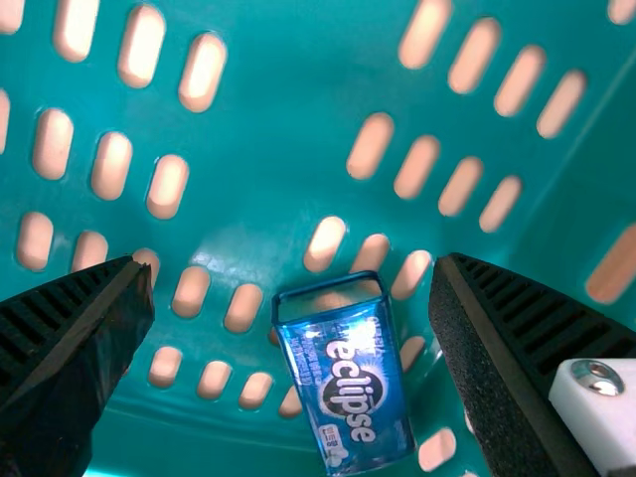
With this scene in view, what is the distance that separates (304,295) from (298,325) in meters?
0.014

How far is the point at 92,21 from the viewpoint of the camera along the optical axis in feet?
0.356

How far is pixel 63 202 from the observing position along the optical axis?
12.7 centimetres

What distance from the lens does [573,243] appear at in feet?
0.417

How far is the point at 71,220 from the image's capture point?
0.424 feet

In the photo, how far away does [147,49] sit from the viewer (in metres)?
0.112

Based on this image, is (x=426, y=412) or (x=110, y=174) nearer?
(x=110, y=174)

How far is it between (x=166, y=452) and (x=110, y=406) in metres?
0.029

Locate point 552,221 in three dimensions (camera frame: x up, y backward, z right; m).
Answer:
(0.004, -0.136, 0.083)

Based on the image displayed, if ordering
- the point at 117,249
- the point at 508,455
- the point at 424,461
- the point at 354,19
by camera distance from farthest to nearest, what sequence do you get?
the point at 424,461 > the point at 117,249 > the point at 354,19 > the point at 508,455

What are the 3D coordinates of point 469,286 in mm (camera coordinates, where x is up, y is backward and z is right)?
(-14, -100, 39)

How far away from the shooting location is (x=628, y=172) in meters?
0.118

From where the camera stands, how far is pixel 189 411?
0.535 ft

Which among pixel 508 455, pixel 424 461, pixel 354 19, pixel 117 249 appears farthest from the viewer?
pixel 424 461

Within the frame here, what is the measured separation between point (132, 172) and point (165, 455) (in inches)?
4.41

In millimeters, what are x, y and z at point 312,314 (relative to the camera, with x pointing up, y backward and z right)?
(-28, -131, -2)

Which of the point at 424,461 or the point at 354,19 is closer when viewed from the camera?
the point at 354,19

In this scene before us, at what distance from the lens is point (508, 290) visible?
0.313ft

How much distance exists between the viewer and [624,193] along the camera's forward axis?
0.384 ft

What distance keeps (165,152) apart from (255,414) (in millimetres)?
115

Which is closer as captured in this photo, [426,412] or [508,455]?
[508,455]

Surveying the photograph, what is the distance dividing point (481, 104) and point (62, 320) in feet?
0.438

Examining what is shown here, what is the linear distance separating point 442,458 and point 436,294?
7.8cm
